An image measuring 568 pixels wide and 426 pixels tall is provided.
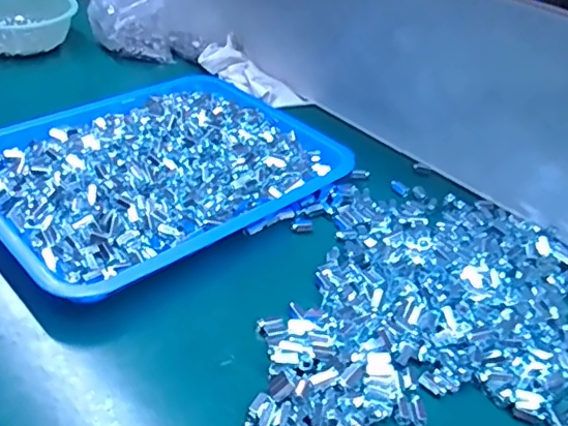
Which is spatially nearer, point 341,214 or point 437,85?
point 341,214

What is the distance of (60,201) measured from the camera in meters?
0.57

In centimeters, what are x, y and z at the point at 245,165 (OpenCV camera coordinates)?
(-4.4, -5.4, 66.7)

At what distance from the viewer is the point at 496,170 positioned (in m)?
0.69

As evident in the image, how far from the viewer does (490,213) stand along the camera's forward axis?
671 millimetres

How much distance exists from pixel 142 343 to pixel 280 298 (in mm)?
131

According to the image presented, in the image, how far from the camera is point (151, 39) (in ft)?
3.10

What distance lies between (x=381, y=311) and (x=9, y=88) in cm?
72.9

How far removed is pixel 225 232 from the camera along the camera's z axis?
56.0cm

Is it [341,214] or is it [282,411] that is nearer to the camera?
[282,411]

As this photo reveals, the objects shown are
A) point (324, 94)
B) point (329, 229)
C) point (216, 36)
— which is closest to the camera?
point (329, 229)

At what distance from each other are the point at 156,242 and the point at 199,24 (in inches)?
19.90

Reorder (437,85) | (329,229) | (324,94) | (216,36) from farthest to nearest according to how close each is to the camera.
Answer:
(216,36), (324,94), (437,85), (329,229)

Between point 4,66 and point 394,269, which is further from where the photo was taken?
point 4,66

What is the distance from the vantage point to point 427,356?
19.30 inches

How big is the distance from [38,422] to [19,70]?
0.67 m

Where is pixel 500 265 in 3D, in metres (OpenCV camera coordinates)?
(0.214, 0.052, 0.598)

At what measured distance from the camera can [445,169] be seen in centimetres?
73.8

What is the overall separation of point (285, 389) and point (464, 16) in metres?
0.46

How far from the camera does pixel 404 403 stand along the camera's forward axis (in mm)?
457

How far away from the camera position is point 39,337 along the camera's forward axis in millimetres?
478

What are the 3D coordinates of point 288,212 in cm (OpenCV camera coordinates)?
(0.4, -0.1, 62.5)

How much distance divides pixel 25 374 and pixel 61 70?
63.2cm
